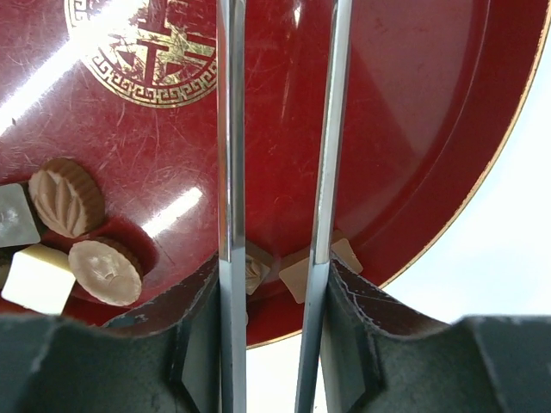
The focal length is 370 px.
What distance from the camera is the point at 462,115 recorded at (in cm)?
17.0

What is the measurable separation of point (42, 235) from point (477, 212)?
21.0 cm

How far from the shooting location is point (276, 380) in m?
0.221

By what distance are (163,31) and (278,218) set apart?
0.096m

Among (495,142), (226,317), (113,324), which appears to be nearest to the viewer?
(113,324)

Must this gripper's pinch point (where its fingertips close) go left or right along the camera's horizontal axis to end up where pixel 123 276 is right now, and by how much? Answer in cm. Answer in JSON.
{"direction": "left", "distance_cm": 6.9}

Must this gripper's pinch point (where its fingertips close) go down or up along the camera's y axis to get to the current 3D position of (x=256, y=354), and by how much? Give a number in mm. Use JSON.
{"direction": "down", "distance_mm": 68}

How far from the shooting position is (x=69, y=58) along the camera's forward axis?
0.153 metres

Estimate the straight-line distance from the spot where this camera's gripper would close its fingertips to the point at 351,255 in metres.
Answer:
0.045

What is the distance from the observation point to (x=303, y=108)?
0.166 metres

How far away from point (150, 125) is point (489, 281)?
0.197m

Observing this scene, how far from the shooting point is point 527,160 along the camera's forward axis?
0.185 meters

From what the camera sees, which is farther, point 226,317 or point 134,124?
point 134,124

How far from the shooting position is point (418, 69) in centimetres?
16.4

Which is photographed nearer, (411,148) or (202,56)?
(202,56)

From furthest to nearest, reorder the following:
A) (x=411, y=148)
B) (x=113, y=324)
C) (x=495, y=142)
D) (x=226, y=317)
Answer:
1. (x=411, y=148)
2. (x=495, y=142)
3. (x=226, y=317)
4. (x=113, y=324)

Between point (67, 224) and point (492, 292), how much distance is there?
0.224m

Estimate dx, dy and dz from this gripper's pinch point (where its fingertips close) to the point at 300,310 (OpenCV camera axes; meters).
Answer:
(0.013, 0.034, 0.034)

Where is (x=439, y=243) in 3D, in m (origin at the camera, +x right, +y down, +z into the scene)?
(0.088, 0.020, 0.197)

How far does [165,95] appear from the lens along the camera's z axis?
0.160 meters

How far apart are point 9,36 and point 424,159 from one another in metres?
0.186

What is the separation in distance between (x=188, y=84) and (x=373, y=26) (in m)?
0.082

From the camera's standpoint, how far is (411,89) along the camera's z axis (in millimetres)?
167

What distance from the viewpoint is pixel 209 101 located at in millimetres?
162

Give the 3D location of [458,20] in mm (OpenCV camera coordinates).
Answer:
(78, -80, 158)

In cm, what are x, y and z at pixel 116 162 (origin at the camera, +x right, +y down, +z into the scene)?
(-7.2, -2.0, 16.8)
